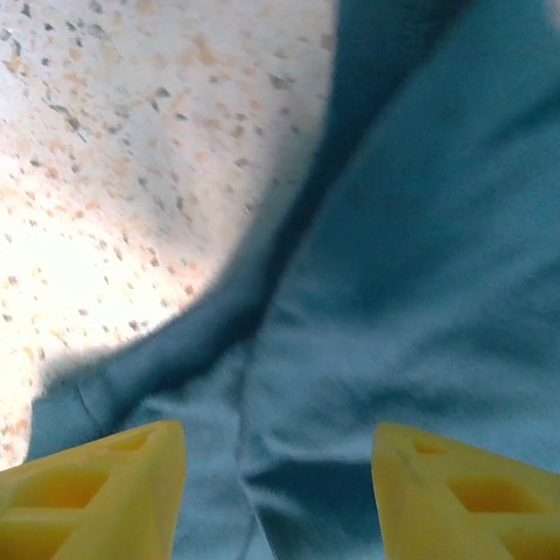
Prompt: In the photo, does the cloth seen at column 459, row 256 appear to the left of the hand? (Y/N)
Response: N

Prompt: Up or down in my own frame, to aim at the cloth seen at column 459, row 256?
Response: The gripper should go up.

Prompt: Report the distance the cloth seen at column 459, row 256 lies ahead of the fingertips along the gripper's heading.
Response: Approximately 0.046 m.

